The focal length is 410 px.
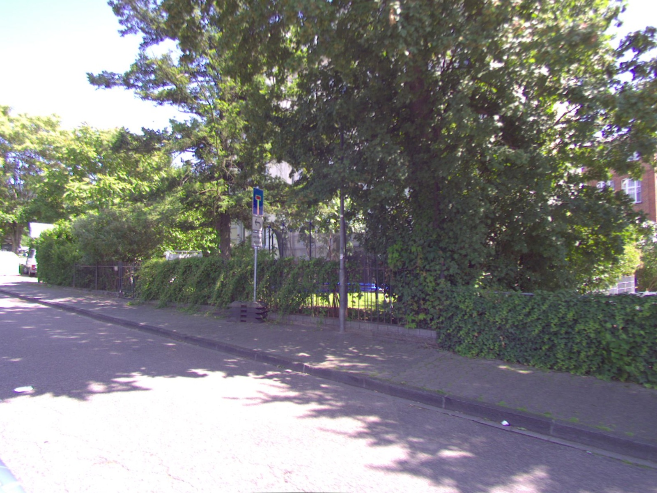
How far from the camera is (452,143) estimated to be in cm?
670

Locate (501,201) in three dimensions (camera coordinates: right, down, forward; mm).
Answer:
(2860, -731, 6983)

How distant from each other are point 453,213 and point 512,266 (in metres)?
1.73

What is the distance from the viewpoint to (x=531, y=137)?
22.2 ft

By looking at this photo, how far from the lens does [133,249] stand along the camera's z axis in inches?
599

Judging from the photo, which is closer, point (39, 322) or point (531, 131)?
point (531, 131)

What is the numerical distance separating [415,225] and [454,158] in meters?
1.99

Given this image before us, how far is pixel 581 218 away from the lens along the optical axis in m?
6.99

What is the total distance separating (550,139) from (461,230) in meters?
1.99

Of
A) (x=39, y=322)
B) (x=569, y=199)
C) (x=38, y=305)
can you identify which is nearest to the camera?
(x=569, y=199)

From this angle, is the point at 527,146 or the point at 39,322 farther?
the point at 39,322

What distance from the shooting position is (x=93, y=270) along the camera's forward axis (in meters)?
17.1

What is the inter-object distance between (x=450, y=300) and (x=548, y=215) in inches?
85.3

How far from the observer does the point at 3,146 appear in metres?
31.1

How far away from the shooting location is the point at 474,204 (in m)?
6.51

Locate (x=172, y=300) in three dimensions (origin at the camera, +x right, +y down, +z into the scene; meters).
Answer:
(-4.44, 1.49, 11.39)

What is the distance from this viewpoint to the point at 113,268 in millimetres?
14154

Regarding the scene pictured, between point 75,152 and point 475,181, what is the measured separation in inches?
1058

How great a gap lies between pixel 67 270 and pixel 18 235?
72.0 feet

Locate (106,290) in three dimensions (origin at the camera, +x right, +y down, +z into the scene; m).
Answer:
(-8.30, 1.61, 14.82)

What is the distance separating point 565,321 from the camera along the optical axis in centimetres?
557

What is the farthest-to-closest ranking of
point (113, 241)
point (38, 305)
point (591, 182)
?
point (113, 241) > point (38, 305) > point (591, 182)

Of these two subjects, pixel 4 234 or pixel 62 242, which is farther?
pixel 4 234
